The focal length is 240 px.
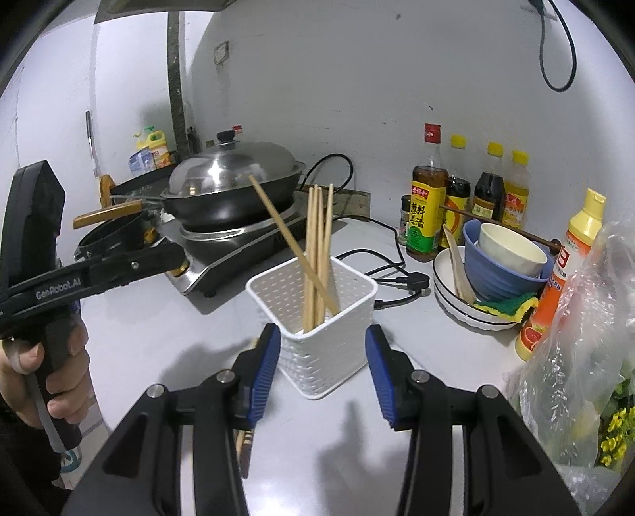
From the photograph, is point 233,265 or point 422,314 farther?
point 233,265

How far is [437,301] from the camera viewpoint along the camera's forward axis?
1.191 feet

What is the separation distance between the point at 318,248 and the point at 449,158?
13.20 inches

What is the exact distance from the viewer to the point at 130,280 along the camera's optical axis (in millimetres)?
124

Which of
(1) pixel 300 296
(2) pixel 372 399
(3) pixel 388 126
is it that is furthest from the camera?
(3) pixel 388 126

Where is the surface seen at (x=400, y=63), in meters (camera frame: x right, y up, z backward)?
(0.174, 0.443, -0.375)

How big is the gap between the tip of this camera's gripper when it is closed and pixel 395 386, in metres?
0.060

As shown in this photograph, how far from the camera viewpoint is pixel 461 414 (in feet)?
0.203

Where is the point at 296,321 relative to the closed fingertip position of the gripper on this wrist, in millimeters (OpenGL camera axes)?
(-33, -37, -183)

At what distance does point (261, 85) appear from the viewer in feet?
2.015

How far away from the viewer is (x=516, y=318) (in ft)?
0.691

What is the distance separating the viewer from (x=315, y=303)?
0.869ft

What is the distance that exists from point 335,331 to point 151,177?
1.066m

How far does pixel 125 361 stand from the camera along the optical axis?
277 mm

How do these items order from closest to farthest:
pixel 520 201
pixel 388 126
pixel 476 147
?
pixel 520 201 → pixel 476 147 → pixel 388 126

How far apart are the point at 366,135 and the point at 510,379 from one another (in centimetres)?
57.6

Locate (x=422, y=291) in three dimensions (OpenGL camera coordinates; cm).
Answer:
(16.7, -4.3, -37.8)

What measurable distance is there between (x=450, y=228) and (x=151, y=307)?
61.4cm

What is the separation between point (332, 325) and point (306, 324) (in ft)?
0.236

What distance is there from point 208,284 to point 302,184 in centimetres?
45.1

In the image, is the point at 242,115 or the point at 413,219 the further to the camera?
the point at 242,115

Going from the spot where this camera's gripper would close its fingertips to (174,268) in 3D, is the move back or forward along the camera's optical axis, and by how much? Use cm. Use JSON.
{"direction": "forward", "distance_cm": 2.3}

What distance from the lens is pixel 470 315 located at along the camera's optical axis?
0.280m

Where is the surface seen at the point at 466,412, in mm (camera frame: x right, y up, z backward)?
(50, -50, -61)

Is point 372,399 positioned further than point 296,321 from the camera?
No

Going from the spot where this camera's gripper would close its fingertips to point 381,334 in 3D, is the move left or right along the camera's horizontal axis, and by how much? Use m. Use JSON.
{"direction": "right", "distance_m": 0.027}

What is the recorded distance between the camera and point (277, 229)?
439 mm
